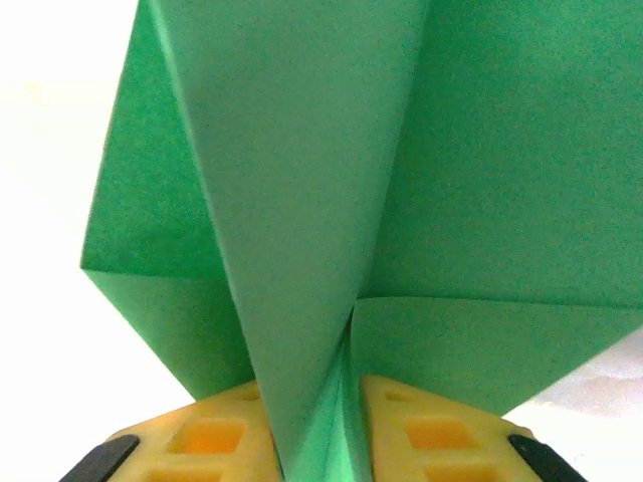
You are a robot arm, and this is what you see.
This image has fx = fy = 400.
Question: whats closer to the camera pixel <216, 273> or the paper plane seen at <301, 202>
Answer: the paper plane seen at <301, 202>

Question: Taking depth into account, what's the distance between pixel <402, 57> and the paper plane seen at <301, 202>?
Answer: approx. 3 cm

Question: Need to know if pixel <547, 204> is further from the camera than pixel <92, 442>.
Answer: no

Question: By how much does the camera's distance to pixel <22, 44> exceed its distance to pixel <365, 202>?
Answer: approx. 3 cm

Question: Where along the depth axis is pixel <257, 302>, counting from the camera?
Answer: approx. 5 cm

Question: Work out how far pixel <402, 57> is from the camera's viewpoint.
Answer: approx. 7 cm

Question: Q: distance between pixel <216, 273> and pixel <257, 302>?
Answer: approx. 3 cm

